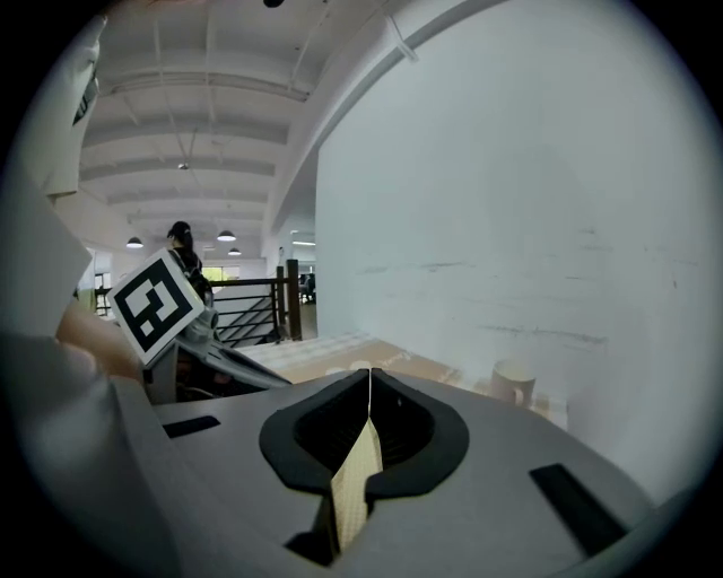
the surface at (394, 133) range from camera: 54 centimetres
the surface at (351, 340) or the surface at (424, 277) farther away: the surface at (351, 340)
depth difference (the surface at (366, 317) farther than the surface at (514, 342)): 44 centimetres
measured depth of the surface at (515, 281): 30 centimetres
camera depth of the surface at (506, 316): 32 centimetres
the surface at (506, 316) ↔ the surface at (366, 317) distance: 54 centimetres
